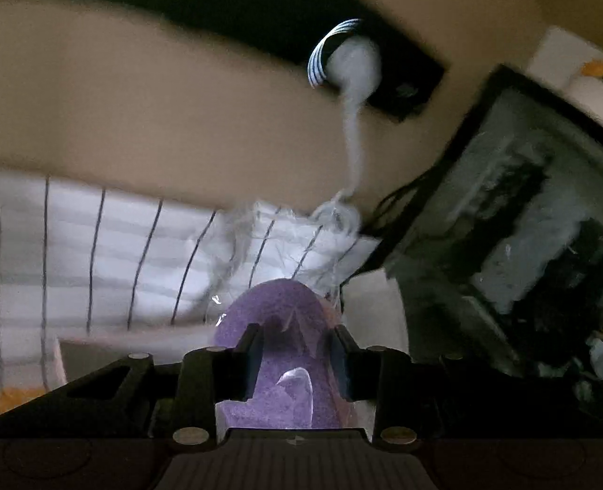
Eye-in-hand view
what's the real distance the purple sponge near 279,314 to the surface at 286,256
I need it in centimetres. Don't use digits.
Answer:
Twenty-four centimetres
Give the depth of the purple sponge near 279,314 relative to the camera. I need it in centimetres. Don't use digits.
Answer:
Fifteen centimetres
Distance of the surface at 39,250 from the lens? I need it in centimetres. Don't use digits.
Answer:
Twenty-four centimetres
